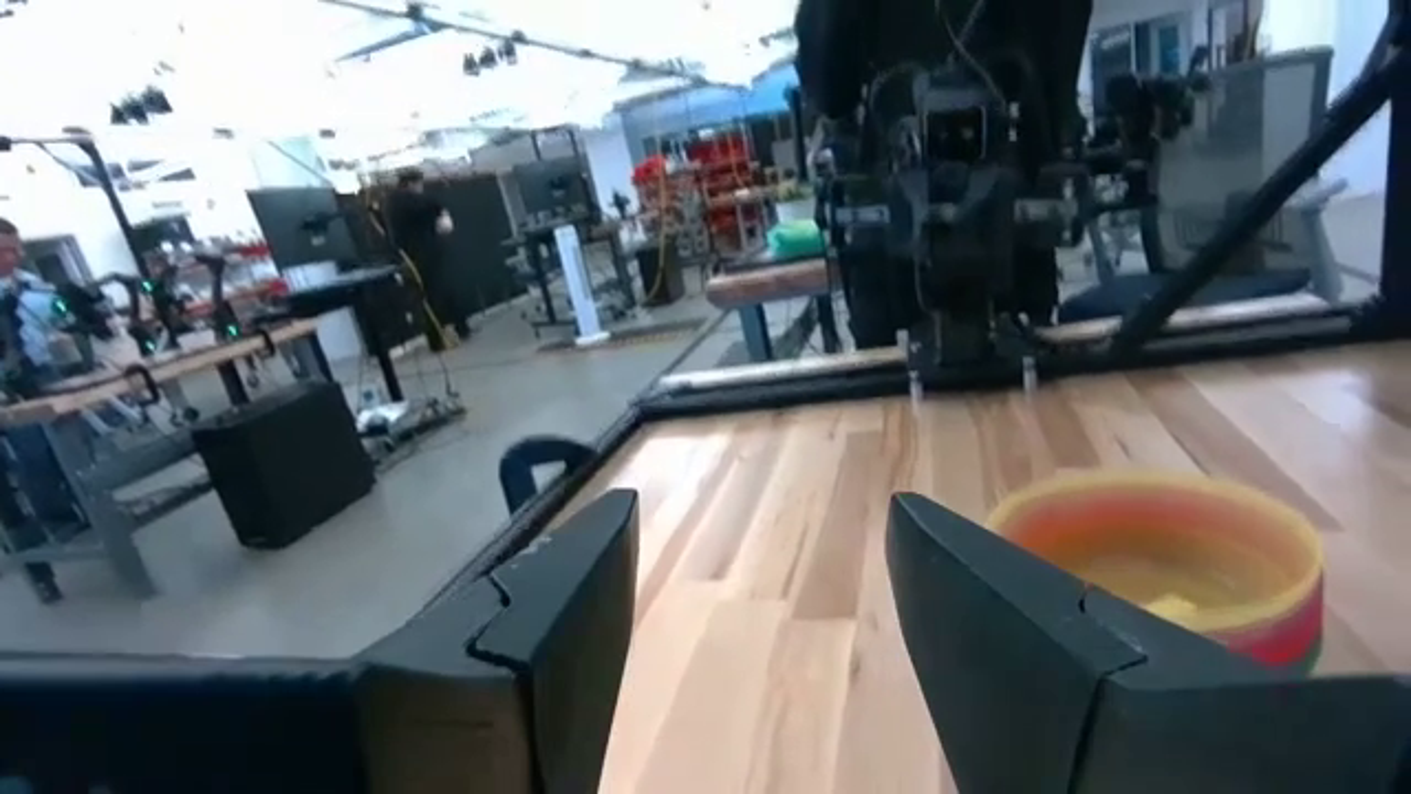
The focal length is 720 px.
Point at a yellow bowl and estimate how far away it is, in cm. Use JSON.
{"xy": [1182, 541], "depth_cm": 33.5}
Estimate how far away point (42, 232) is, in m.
3.95
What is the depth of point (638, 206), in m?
5.52
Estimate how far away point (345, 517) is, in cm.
344.6
